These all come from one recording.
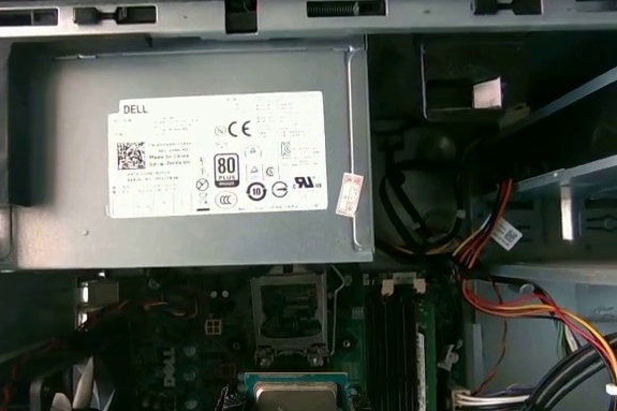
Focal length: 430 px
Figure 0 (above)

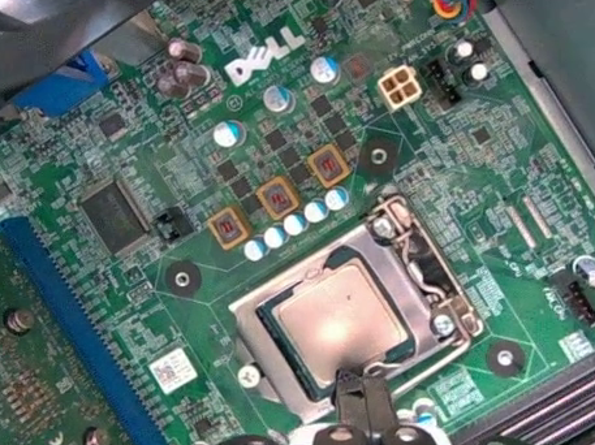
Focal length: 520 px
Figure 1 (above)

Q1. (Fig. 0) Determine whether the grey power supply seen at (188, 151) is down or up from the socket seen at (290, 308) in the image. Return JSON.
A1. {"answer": "up"}

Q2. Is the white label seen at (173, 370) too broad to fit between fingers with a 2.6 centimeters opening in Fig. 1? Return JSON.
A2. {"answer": false}

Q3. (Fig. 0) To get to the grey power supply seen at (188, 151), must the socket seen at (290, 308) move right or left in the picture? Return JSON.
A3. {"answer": "left"}

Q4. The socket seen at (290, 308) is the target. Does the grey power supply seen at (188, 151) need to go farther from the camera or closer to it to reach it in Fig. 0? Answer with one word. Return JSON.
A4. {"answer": "farther"}

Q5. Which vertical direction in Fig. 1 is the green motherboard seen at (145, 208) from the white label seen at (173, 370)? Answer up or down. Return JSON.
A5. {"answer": "up"}

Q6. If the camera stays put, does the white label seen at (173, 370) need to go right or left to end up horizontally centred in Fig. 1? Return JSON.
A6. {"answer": "right"}

